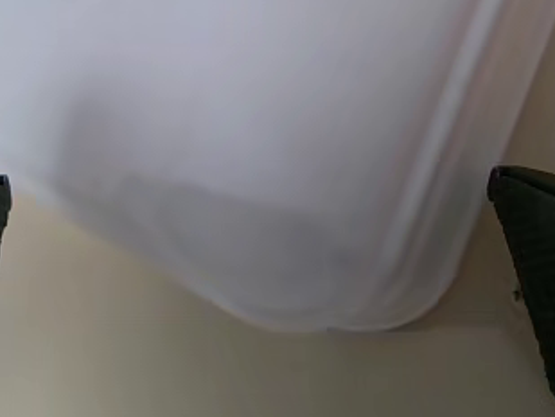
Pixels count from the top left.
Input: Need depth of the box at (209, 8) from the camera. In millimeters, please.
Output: 106
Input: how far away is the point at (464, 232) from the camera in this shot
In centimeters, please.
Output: 10.4
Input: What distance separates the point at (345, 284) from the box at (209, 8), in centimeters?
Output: 4.7
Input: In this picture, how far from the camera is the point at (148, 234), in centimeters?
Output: 10.4
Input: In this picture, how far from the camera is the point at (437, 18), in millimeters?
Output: 88
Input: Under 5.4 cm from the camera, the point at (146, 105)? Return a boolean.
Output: False
